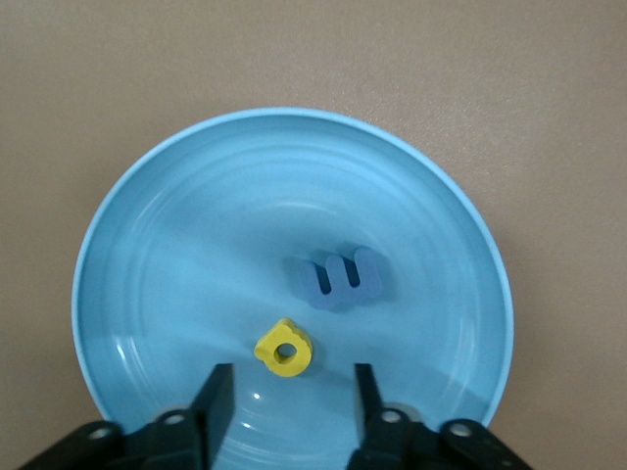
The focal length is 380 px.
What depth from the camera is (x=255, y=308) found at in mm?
188

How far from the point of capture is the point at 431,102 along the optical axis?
17.1 centimetres

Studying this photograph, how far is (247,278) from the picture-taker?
0.185m

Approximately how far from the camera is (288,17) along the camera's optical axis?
6.69 inches

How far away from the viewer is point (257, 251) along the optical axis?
0.183 meters

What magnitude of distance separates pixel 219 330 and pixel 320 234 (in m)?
0.071

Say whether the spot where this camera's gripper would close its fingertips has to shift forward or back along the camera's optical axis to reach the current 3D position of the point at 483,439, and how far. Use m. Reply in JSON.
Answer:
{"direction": "back", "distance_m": 0.063}

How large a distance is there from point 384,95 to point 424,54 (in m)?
0.025

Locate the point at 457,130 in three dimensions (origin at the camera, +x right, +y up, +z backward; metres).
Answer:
(0.064, 0.050, -0.173)

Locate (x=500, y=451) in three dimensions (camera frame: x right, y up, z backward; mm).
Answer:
(47, -55, -97)

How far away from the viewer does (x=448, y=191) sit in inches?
6.19

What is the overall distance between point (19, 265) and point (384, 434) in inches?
8.13

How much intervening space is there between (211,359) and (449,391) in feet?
0.386

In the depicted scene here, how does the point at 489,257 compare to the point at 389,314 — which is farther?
the point at 389,314

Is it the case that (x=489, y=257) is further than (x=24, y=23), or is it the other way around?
(x=24, y=23)

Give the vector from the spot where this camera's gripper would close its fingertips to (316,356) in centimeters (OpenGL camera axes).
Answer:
(1.1, 0.3, -2.5)

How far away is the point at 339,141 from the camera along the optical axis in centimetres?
16.2

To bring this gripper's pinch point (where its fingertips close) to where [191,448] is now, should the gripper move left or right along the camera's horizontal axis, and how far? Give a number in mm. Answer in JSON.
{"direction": "left", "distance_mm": 21}

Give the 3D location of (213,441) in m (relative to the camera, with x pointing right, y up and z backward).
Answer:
(-0.035, -0.069, -0.128)

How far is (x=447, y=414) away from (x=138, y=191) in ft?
0.573

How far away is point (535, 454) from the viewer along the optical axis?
0.196m

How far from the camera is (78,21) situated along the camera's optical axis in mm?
177

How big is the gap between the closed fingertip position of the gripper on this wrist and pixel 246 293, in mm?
49

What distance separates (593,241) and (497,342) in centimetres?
6.8
